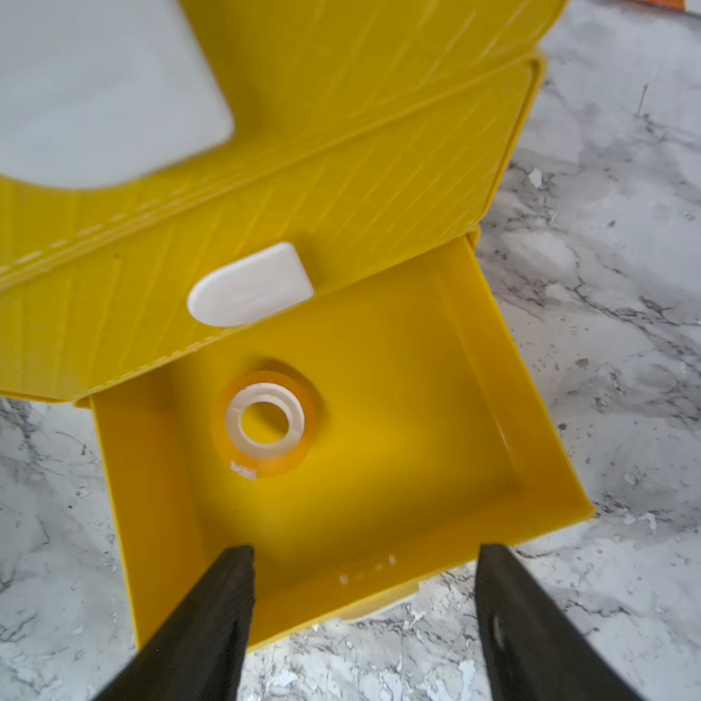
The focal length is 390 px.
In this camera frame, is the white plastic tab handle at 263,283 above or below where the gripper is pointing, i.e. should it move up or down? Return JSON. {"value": "up"}
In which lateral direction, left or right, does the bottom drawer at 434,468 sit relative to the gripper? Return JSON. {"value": "right"}
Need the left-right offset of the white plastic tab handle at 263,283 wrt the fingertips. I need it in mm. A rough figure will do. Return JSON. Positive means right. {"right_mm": -28}
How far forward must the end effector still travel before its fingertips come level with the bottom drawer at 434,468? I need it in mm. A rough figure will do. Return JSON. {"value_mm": 102}
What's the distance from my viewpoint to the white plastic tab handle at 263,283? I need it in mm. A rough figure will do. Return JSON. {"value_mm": 120}
